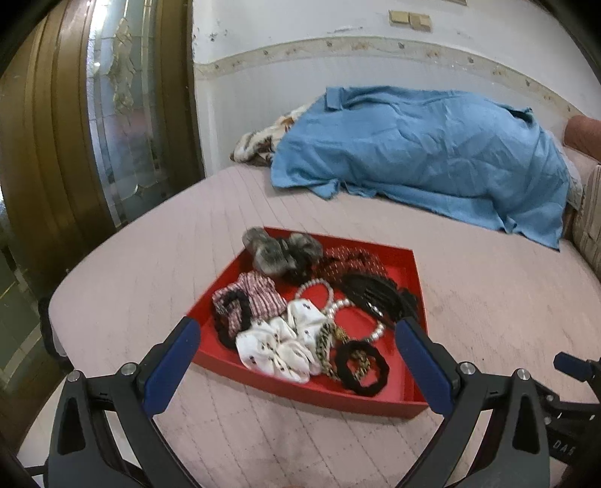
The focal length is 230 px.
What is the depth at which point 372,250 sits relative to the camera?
0.328 m

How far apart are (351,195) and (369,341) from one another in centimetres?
44.7

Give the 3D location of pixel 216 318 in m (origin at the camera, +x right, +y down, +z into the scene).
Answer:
(-0.087, 0.071, 0.224)

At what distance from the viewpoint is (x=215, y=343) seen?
8.53 inches

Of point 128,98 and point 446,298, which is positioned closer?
point 446,298

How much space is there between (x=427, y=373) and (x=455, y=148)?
2.010ft

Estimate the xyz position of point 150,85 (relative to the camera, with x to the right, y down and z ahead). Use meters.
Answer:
(-0.657, -0.732, 0.661)

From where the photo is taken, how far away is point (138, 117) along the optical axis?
0.682m

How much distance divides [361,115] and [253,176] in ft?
1.371

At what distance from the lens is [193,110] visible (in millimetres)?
920

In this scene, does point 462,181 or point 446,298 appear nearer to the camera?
point 446,298

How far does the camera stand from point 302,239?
0.310 m

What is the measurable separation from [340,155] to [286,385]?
0.573m

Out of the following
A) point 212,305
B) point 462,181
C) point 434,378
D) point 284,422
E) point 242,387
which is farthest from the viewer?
point 462,181

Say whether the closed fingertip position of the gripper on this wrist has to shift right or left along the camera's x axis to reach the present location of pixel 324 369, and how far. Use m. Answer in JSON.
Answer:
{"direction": "right", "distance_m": 0.022}

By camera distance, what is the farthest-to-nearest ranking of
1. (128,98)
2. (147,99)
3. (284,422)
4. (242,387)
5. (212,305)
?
(147,99) > (128,98) > (212,305) > (242,387) > (284,422)

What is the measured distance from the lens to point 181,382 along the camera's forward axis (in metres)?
0.178

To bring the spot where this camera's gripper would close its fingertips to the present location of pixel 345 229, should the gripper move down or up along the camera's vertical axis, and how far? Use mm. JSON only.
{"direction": "up", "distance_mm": 76}

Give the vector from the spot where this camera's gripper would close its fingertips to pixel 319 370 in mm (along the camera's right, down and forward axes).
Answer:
(18, 69, 50)

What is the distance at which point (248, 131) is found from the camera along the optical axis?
1.012 metres

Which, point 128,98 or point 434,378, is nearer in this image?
point 434,378

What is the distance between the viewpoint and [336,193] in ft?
1.923

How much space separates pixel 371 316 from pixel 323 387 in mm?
102

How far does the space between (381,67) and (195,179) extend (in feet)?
3.400

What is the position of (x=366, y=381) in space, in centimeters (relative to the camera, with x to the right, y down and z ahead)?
(6.2, 12.0, 18.1)

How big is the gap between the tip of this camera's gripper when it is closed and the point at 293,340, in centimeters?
8.3

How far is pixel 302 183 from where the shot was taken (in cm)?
60.1
